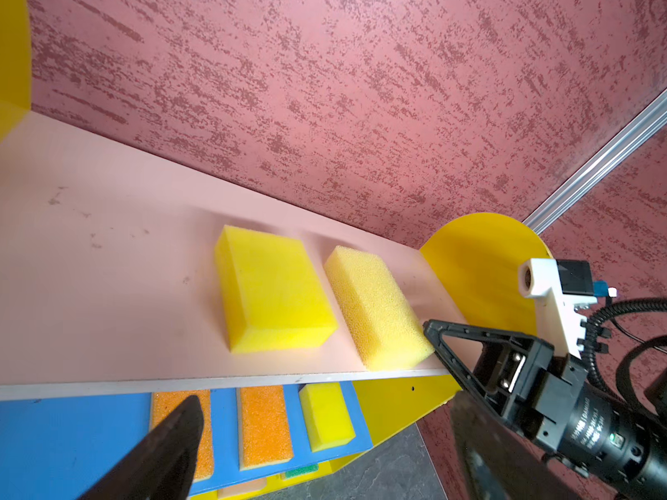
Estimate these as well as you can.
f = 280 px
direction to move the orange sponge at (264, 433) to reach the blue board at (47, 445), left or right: left
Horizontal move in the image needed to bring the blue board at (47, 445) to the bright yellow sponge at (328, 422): right.
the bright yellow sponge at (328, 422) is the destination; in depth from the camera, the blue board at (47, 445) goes farther
